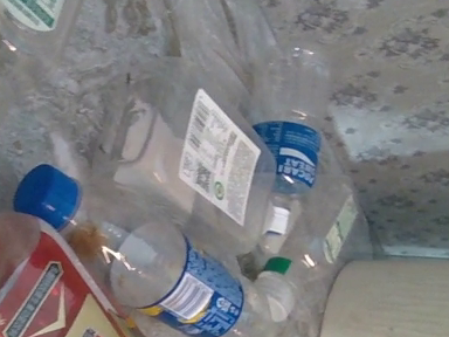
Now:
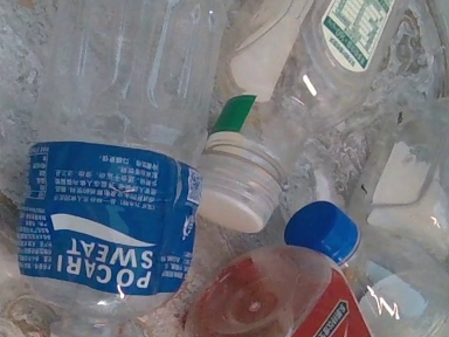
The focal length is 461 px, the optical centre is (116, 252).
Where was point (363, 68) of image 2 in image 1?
[49, 27]
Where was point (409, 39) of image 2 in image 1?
[135, 2]
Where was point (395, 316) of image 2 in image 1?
[129, 268]
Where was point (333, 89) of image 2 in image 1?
[20, 50]
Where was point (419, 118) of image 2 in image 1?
[142, 78]
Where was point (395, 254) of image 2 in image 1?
[127, 209]
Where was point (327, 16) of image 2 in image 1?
out of view
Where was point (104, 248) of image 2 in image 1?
out of view
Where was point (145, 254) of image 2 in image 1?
out of view
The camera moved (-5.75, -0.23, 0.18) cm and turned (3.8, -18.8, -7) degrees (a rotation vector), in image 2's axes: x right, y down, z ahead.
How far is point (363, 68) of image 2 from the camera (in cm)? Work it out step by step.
Same point in image 1: (49, 27)
Lens distortion: small
Without the rotation = (49, 27) rotated by (-3.8, 18.8, 7) degrees = (227, 64)
Shift in x = 227 - 363 = -136 px
Pixels from centre = 227 - 116 = 111 px
Depth = (focal length * move right - pixels from centre * move ahead) / shift = (461 * (-5.75) - 111 * 0.18) / (-136) = (-2650.75 - 19.98) / (-136) = -2670.73 / (-136) = 19.6 cm
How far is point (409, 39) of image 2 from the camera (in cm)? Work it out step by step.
Same point in image 1: (135, 2)
Lens distortion: too large to triangulate
Depth by eye: about 29.3 cm
